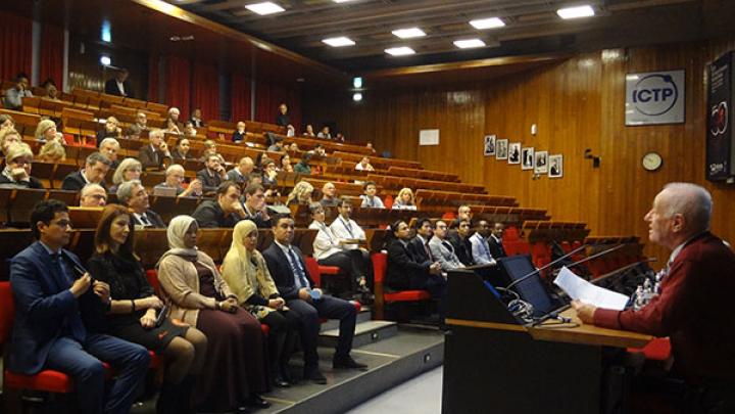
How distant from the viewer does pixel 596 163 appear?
11.2 metres

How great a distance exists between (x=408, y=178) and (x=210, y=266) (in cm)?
830

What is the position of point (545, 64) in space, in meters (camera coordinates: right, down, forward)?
(3.42, -2.72, 12.23)

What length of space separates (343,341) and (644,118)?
28.1 feet

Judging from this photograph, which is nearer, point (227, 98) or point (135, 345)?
point (135, 345)

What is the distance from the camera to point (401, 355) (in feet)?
14.6

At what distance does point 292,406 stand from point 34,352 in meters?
1.22

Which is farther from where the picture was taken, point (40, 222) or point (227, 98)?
point (227, 98)

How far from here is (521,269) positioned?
277 centimetres

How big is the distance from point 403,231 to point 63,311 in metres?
3.40

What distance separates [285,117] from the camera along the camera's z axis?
44.8 ft

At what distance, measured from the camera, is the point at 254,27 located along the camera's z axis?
11781 millimetres

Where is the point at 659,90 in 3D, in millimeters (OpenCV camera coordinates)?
(4891, -1946, 10664)

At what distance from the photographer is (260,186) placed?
4.94 m

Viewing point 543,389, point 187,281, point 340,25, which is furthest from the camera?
point 340,25

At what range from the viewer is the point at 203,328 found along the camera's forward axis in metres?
3.14

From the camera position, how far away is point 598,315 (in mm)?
2115

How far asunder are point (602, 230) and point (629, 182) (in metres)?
0.93

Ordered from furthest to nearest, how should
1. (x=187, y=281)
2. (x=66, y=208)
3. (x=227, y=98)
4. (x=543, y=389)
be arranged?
1. (x=227, y=98)
2. (x=187, y=281)
3. (x=66, y=208)
4. (x=543, y=389)

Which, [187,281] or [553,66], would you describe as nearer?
[187,281]

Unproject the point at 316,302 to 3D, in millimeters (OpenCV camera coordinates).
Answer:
(-325, 610, 4098)

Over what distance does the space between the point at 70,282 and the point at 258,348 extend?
1.01 metres

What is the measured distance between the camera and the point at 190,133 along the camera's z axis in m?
9.48
